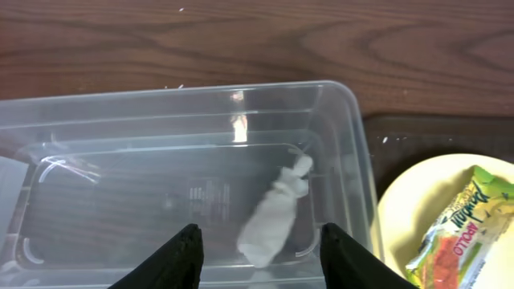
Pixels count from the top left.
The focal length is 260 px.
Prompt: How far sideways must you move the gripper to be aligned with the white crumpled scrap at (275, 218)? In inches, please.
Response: 0.6 inches to the right

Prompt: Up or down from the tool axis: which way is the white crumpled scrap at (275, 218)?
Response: down

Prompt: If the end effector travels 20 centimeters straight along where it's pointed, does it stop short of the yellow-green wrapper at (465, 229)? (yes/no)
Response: no

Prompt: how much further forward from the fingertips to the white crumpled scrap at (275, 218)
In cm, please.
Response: around 11.6 centimeters

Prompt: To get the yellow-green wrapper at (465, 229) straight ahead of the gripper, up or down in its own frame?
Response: down

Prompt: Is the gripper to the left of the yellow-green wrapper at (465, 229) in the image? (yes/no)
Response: yes

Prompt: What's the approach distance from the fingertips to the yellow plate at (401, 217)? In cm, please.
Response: around 11.1 centimeters

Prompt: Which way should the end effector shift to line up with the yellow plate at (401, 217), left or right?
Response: right

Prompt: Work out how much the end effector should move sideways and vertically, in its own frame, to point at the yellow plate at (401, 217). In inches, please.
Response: 5.1 inches to the right, then 3.5 inches down

